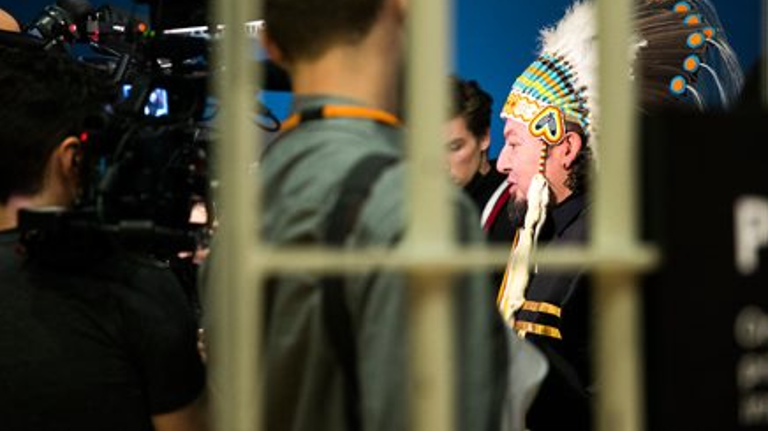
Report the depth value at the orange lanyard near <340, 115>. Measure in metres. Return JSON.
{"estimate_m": 1.63}
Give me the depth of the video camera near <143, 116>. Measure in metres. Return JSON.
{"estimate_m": 2.01}
